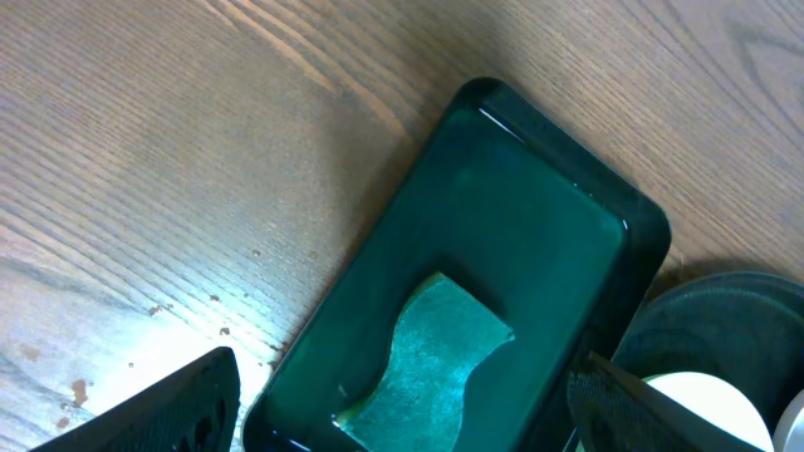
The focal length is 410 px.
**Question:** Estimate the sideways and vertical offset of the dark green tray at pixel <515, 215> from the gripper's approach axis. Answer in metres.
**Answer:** 0.082 m right, 0.052 m down

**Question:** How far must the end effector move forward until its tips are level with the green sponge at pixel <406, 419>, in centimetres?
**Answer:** 10.0 cm

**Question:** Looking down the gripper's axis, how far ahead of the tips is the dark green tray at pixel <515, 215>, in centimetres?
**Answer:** 20.3 cm

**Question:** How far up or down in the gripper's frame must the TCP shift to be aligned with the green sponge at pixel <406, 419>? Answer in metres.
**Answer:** 0.143 m down

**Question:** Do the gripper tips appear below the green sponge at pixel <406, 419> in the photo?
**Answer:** no

